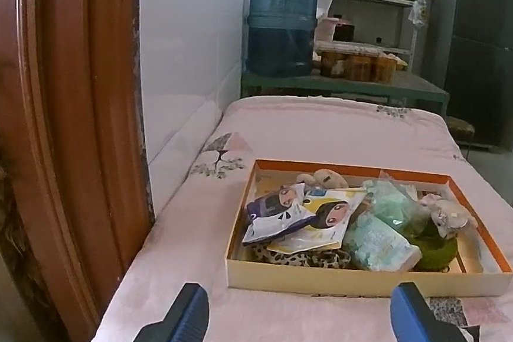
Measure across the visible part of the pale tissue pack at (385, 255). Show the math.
Real size ≈ 7.5 cm
Edges: (349, 228), (406, 271)
Apparent size = √((406 - 349)² + (271 - 228)²) = 71 px
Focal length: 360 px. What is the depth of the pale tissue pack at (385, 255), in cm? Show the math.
Distance = focal length · real size / apparent size = 360 · 7.5 / 71 = 38.0 cm
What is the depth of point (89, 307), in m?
0.382
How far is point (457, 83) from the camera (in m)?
2.204
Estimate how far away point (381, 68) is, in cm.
133.0
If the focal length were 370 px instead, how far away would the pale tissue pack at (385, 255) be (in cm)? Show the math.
Distance = focal length · real size / apparent size = 370 · 7.5 / 71 = 39.1 cm
